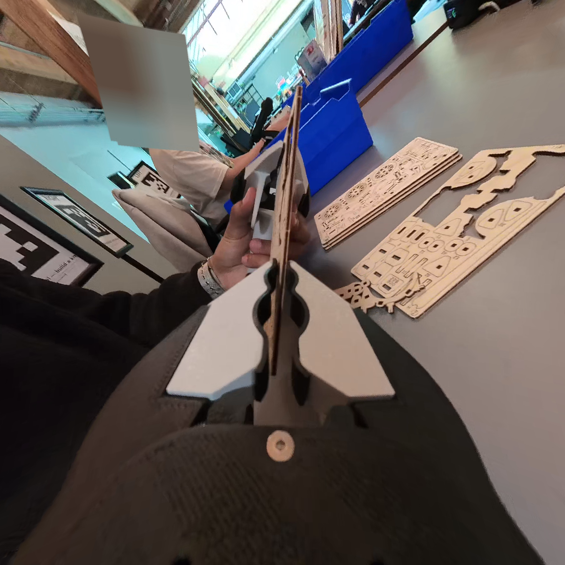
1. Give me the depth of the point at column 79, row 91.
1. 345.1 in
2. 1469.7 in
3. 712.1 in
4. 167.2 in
4
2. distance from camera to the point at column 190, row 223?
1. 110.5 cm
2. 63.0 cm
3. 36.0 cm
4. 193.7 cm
1
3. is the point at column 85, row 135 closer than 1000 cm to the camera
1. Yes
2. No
1
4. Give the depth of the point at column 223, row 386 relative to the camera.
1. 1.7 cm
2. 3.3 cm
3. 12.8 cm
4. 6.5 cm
4
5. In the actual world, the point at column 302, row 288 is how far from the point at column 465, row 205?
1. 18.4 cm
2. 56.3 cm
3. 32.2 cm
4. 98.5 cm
1
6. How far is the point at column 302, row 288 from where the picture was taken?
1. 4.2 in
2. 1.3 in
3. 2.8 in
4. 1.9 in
1
